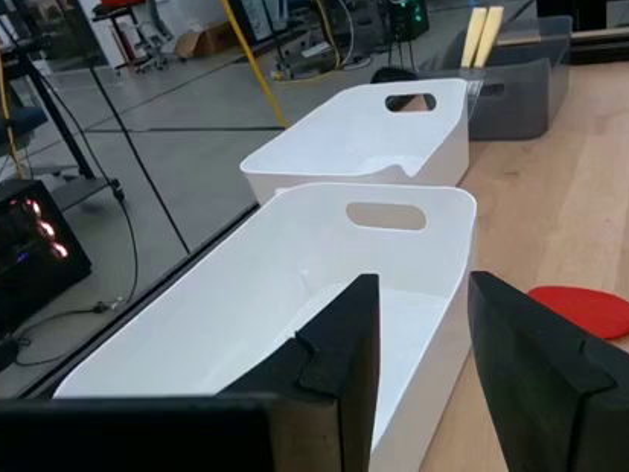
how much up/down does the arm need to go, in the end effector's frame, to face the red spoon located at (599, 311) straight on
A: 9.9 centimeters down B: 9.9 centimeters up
A
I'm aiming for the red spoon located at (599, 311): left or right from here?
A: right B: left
A
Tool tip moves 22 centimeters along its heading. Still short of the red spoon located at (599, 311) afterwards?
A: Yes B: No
B
